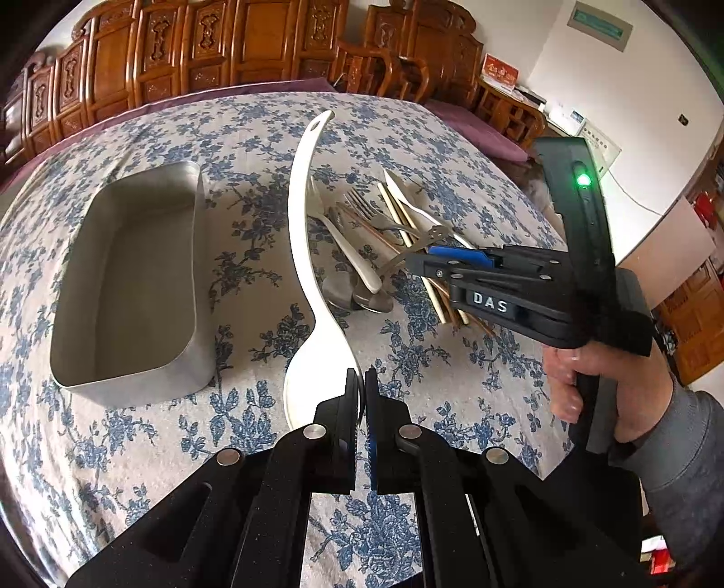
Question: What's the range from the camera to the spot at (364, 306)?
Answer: About 22.7 cm

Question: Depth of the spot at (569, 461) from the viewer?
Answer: About 18.5 cm

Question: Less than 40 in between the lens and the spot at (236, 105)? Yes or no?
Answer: Yes

